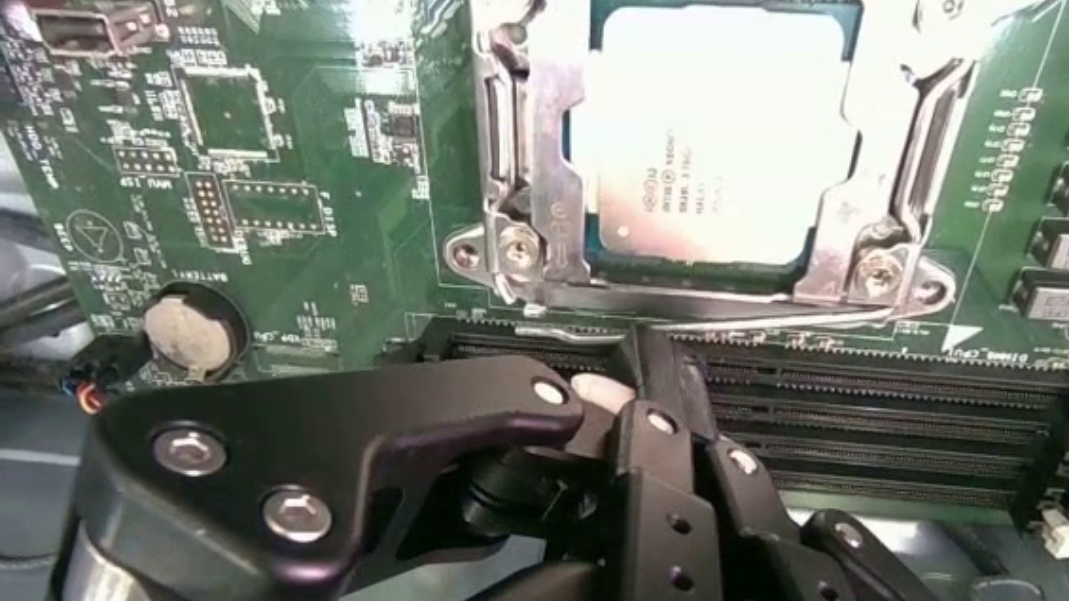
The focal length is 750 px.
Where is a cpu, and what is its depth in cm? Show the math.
Location: (710, 142)
Edges: (593, 130), (852, 139)
Size in the image = sqrt((852 - 593)**2 + (139 - 130)**2) = 259 px
Physical size ~ 4.5 cm
Depth = focal length * physical size / size in the image = 750 * 4.5 / 259 = 13.0 cm
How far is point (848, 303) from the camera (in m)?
0.15
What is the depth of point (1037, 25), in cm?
12.0
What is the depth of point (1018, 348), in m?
0.16
